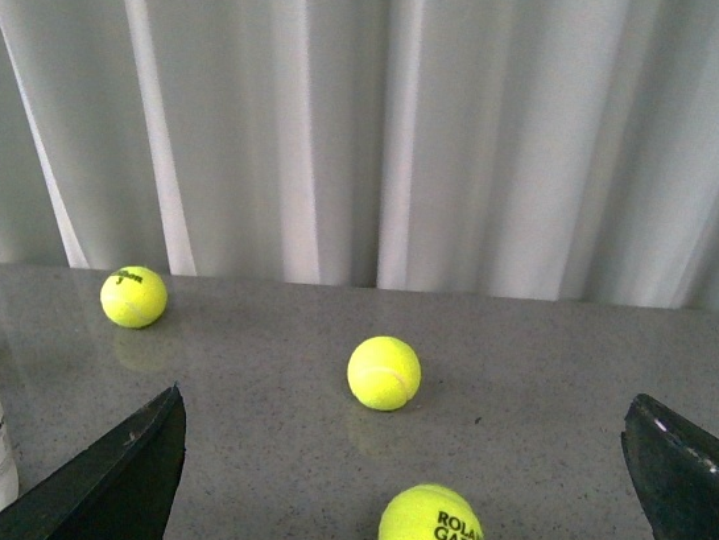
[request] What distance is the spot at pixel (75, 167) from the camera at (m)? Reply in plain English.
[reply] The spot at pixel (75, 167) has a depth from the camera of 0.642 m.
[request] Measure the straight-line distance from the spot at pixel (62, 235) to the spot at pixel (103, 386). Answer in m. Reply in plain English.
[reply] In the real scene, the spot at pixel (62, 235) and the spot at pixel (103, 386) are separated by 0.280 m, point to point.
[request] Using depth, how far is the spot at pixel (75, 167) from the spot at pixel (413, 337) (m)? Reply in plain English.
[reply] The spot at pixel (75, 167) and the spot at pixel (413, 337) sit about 0.460 m from each other.
[request] Compute the norm of the vector from the spot at pixel (202, 338) to the spot at pixel (244, 262). Answer in m. Reply in plain English.
[reply] The estimated distance from the spot at pixel (244, 262) to the spot at pixel (202, 338) is 0.174 m.
[request] How far is the spot at pixel (202, 338) from where the picture was taken (m)? Reply in plain English.
[reply] The spot at pixel (202, 338) is at a depth of 0.589 m.
